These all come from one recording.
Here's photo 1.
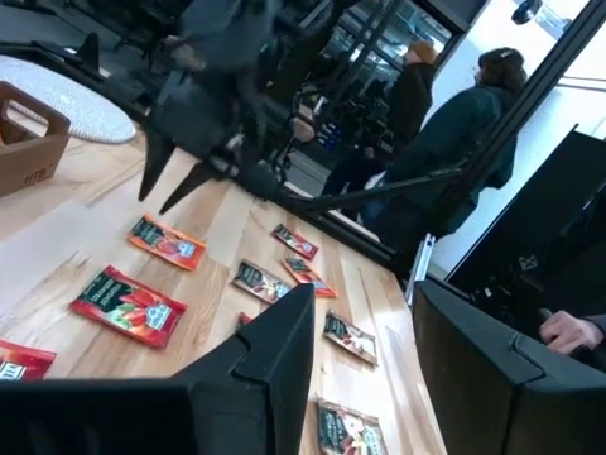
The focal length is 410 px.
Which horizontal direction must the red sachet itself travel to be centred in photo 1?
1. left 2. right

2.

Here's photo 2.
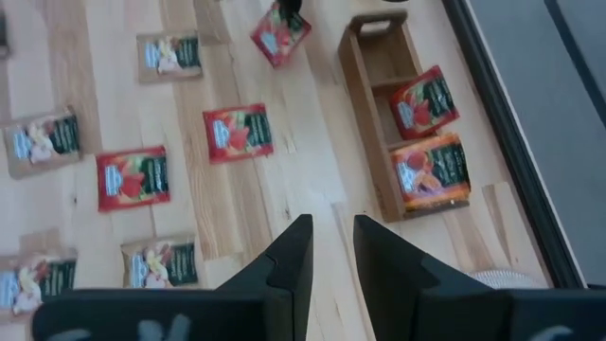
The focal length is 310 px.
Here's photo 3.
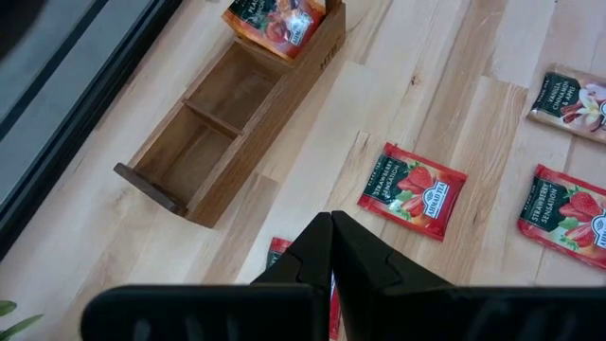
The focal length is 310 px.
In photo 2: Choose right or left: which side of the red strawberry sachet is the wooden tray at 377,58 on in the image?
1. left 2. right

2.

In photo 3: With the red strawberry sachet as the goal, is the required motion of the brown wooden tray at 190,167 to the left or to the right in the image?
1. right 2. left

1.

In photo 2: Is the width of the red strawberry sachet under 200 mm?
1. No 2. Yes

2.

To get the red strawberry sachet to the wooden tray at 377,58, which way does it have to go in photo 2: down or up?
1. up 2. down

1.

